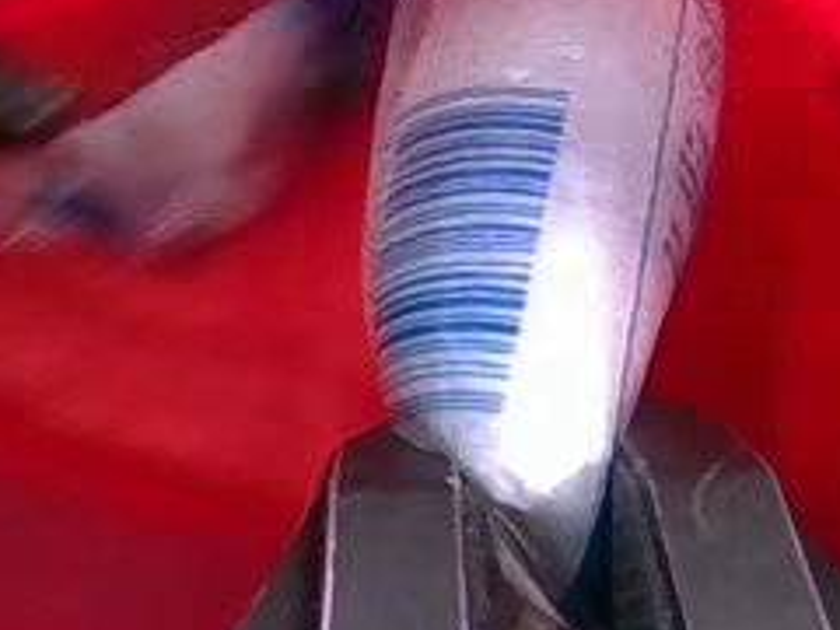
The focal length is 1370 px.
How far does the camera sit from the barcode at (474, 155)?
about 8.5 centimetres

